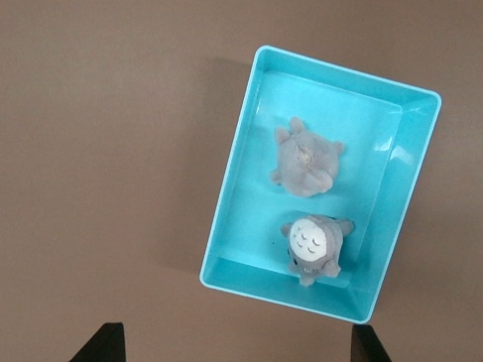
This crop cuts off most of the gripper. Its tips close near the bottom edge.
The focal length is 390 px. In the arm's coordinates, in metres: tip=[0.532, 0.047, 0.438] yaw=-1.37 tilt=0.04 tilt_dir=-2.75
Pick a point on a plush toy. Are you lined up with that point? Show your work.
Plush toy: at (305, 172)
Where the gripper would land: (253, 204)
Offset right in the picture ≈ 0.073 m
Offset up in the picture ≈ 0.053 m
Picture right, in the arm's axes = (cos(yaw), sin(yaw)) = (cos(-1.37), sin(-1.37)) = (0.199, -0.980)
Picture up, in the arm's axes = (-sin(yaw), cos(yaw)) = (0.980, 0.199)
Move = offset right * picture right + offset up * picture up = 0.073 * (0.199, -0.980) + 0.053 * (0.980, 0.199) = (0.066, -0.061) m
Goal = tip + move = (0.532, 0.047) + (0.066, -0.061) = (0.598, -0.014) m
Length of the move = sqrt(0.066^2 + (-0.061)^2) = 0.090 m
Lined up (within 0.02 m)? 0.090 >= 0.02, so no
